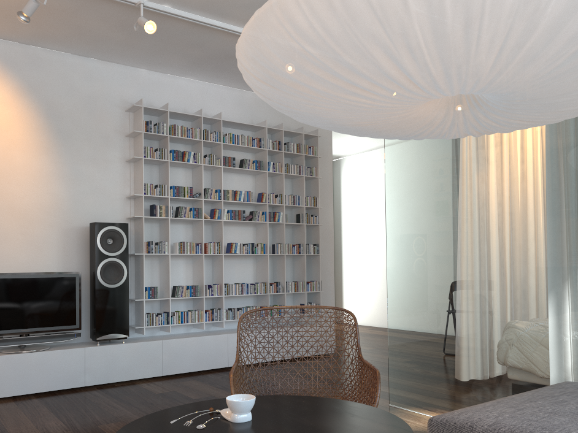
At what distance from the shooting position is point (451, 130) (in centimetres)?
206

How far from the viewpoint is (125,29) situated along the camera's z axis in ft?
14.1

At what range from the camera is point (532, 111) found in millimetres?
1826

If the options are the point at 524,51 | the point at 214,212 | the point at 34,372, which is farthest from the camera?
the point at 214,212

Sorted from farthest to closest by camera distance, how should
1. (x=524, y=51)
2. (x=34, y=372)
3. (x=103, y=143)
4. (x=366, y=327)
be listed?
(x=366, y=327) > (x=103, y=143) > (x=34, y=372) > (x=524, y=51)

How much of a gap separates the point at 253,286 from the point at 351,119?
11.9ft

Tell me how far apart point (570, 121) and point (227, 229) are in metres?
3.50

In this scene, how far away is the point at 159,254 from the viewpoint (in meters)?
4.82

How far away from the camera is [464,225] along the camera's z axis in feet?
10.4

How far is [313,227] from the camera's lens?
5981 mm

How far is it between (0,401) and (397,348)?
286 cm

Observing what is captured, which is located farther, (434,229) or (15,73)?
(15,73)

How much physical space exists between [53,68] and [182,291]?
2.18 meters

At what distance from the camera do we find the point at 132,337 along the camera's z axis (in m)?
4.84

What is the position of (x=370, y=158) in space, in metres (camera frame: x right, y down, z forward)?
(1.28, -0.91, 8.59)

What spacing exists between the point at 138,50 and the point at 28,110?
3.35 ft

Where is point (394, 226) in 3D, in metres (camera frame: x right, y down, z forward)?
(0.70, 0.07, 3.62)

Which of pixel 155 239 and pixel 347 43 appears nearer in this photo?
pixel 347 43

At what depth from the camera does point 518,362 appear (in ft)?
9.27

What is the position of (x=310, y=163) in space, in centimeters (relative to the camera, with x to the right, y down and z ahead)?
(24, -59, 608)

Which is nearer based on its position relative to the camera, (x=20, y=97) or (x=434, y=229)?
(x=434, y=229)

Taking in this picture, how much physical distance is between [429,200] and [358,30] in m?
2.17

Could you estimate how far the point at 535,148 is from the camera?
2831mm
